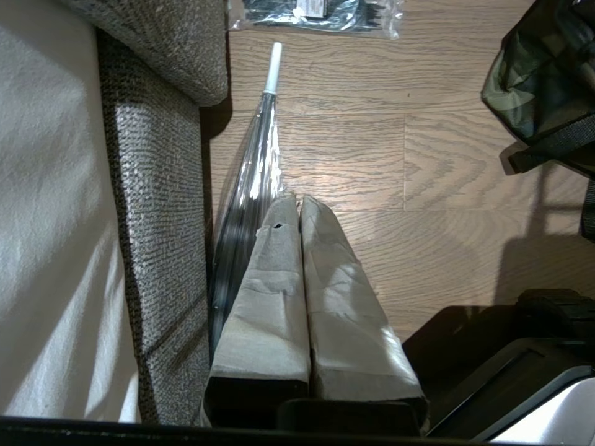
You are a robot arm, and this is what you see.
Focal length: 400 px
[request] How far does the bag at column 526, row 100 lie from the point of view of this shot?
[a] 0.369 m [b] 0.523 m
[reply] b
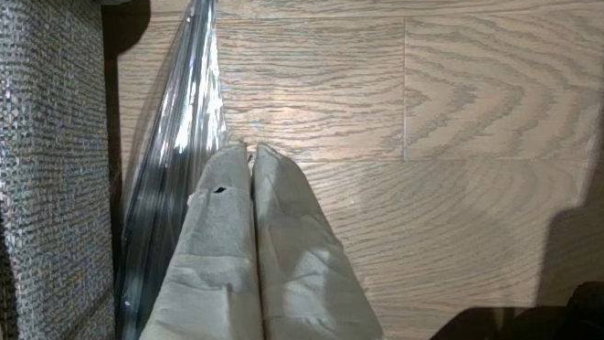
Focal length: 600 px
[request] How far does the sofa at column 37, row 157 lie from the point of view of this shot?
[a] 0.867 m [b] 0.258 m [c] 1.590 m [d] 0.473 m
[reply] b
